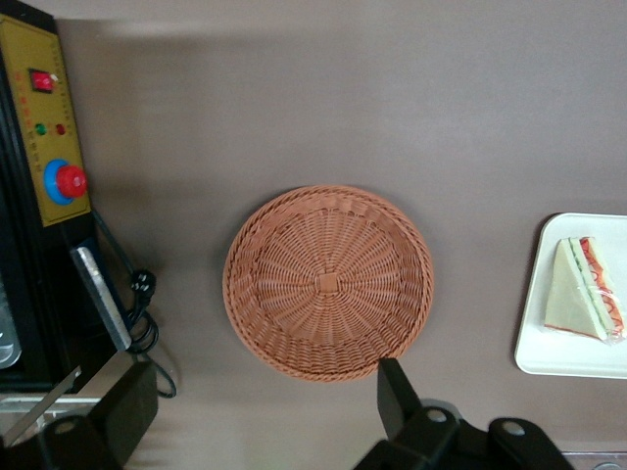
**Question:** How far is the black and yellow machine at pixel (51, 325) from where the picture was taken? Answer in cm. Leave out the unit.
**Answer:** 44.7

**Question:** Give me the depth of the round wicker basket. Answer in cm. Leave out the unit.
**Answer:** 57.5

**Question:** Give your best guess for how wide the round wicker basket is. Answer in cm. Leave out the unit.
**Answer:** 29.3

